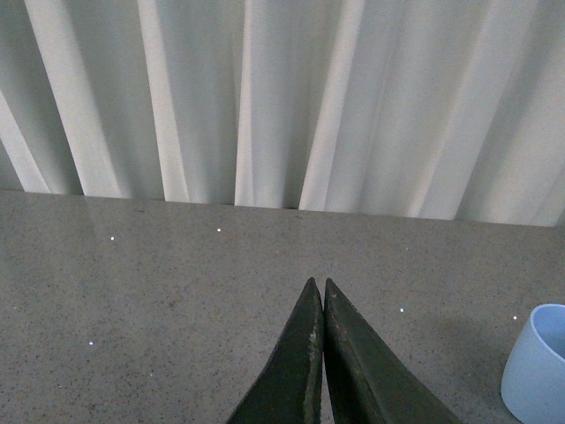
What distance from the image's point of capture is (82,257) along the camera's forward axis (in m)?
0.520

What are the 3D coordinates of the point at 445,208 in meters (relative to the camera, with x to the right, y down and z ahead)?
(0.296, -0.017, 0.637)

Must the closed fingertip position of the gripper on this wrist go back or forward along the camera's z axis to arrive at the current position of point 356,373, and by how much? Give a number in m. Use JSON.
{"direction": "back", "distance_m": 0.035}

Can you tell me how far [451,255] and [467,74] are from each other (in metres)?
0.272

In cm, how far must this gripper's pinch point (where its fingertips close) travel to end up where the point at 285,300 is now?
37.0

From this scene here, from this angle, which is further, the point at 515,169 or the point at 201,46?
the point at 515,169

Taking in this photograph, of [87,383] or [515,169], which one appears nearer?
[87,383]

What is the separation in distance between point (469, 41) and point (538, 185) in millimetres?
280

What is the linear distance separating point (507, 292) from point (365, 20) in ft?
1.382

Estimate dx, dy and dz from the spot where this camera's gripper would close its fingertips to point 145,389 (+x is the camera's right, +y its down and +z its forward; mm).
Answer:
(-146, 151, 248)

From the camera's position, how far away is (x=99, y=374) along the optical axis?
36.1 centimetres

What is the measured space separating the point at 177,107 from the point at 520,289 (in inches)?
22.40

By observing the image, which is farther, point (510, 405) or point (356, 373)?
point (510, 405)

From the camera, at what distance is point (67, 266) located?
0.501 m

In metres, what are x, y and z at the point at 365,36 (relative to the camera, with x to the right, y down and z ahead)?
(0.113, -0.246, 0.477)

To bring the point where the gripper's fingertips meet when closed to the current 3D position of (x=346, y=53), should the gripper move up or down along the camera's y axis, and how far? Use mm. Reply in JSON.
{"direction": "up", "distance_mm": 246}

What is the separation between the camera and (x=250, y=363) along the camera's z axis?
38.0cm

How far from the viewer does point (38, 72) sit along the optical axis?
0.557m

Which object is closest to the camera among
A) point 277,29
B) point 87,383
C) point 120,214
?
point 87,383

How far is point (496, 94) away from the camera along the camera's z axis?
0.514m

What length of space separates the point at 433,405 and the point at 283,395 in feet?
0.083

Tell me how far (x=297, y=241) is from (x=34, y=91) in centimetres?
49.4

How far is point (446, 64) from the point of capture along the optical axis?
1.670 ft

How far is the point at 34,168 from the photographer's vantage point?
628mm

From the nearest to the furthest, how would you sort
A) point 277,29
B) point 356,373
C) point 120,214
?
point 356,373 < point 277,29 < point 120,214

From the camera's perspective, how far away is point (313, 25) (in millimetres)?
498

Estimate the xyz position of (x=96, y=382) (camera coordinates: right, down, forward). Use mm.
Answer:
(-188, 167, 353)
